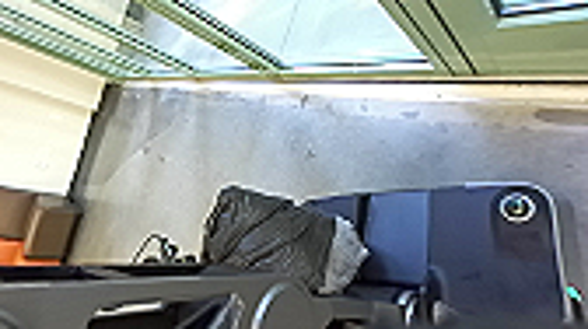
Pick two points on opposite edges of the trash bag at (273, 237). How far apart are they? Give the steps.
Real span ≈ 27.3 cm
Opposite edges: (207, 220), (326, 251)
Span in pixels = √((326 - 207)² + (251 - 220)²) = 123 px
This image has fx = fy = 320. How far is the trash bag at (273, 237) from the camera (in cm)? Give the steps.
Depth = focal length · real span / span in pixels = 320 · 27.3 / 123 = 71.0 cm
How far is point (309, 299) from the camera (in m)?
0.386
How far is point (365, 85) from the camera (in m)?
1.235
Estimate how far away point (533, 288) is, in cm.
57.3
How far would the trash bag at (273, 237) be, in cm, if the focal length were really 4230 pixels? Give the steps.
Depth = focal length · real span / span in pixels = 4230 · 27.3 / 123 = 938.9 cm
